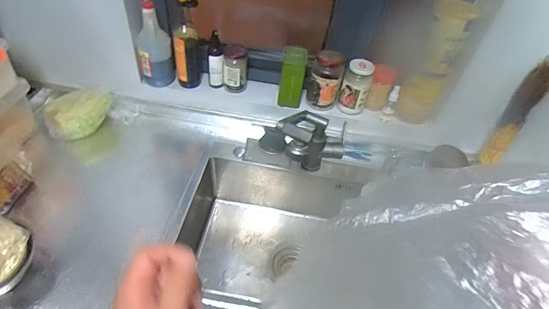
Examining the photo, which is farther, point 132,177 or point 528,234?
point 132,177

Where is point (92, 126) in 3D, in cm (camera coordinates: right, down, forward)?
(-47.4, -7.2, 91.1)

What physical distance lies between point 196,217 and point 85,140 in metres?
0.369

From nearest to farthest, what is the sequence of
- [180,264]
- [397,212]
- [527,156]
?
[180,264], [397,212], [527,156]

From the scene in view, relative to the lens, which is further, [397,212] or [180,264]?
[397,212]

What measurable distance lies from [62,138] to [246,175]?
488 mm

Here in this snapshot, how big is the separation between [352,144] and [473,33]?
1.348 ft

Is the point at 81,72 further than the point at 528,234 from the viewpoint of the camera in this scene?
Yes

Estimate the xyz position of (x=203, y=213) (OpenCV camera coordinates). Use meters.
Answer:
(-0.201, 0.166, 0.982)

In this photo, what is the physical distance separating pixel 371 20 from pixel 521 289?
0.772 metres

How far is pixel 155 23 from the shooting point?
2.752 feet

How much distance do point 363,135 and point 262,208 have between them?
0.376m

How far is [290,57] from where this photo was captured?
871mm

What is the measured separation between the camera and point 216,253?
3.112 ft

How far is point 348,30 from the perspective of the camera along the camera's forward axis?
2.936 feet

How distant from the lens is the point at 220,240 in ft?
3.184

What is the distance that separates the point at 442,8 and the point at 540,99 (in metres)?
0.311

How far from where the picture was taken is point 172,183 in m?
1.088

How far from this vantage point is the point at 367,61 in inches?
35.71

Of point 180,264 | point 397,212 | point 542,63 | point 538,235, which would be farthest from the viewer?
point 542,63

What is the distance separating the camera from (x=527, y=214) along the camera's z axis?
0.249m

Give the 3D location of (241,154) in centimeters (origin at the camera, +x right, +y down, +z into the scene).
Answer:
(-9.1, -0.1, 95.7)

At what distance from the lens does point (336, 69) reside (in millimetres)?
897
